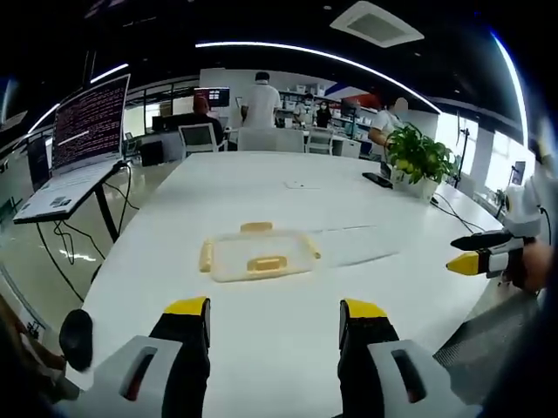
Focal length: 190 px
* **estimated depth of the potted green plant seen at (418, 157):** 23.2 in
* **depth reading for the dark phone-like slab seen at (377, 179):** 30.4 in
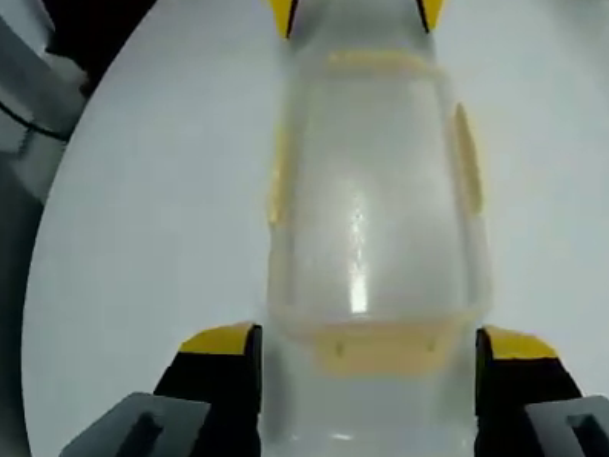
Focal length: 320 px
* **estimated depth of the container seen at (368, 198):** 6.8 in
* **depth reading for the spot at (516, 167):** 6.5 in
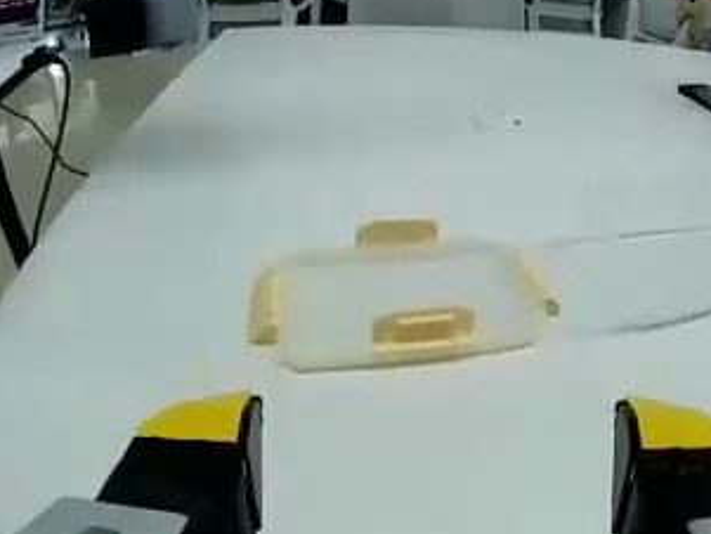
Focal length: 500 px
* **estimated depth of the spot at (457, 154):** 20.4 in
* **depth reading for the white table seen at (473, 128):** 22.6 in
